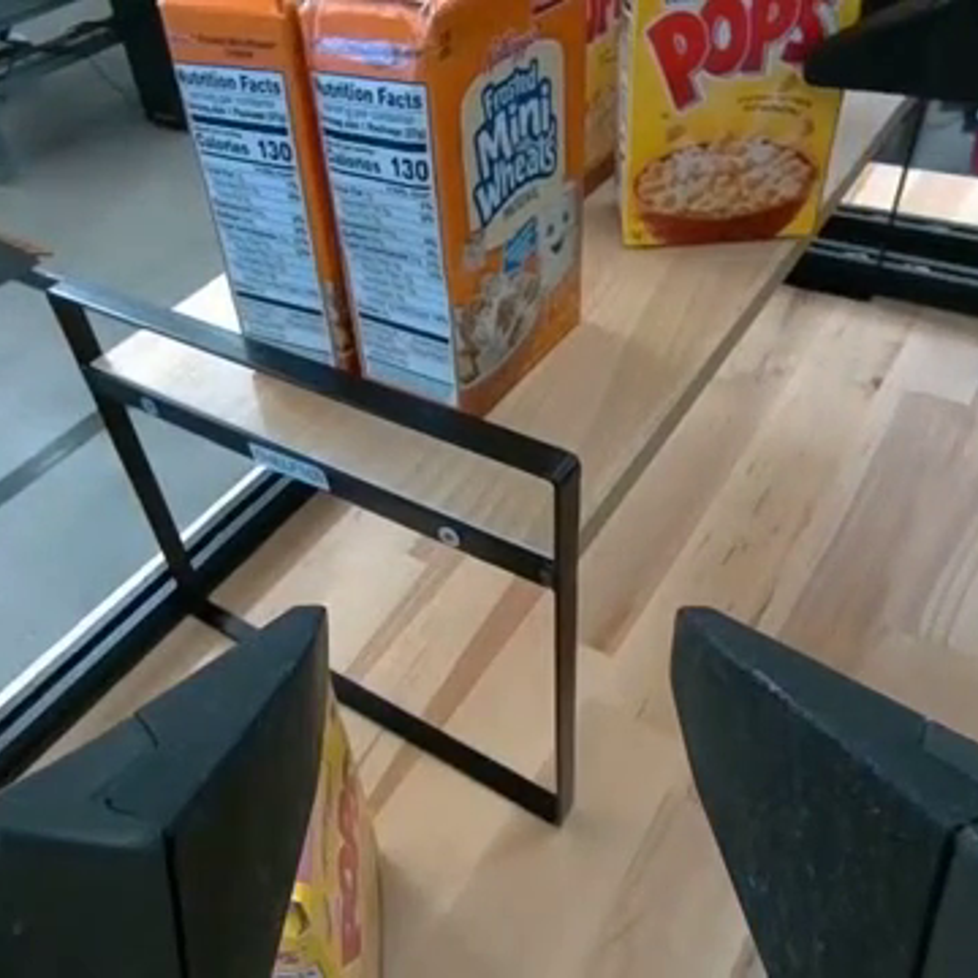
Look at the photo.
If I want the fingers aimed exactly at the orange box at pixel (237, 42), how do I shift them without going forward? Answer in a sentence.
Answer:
Adjust 6.0 cm to the left and 8.8 cm up.
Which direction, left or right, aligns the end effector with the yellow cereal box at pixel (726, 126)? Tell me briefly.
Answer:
Should be right.
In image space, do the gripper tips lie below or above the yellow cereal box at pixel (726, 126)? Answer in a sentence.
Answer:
In the image, the gripper tips are below the yellow cereal box at pixel (726, 126).
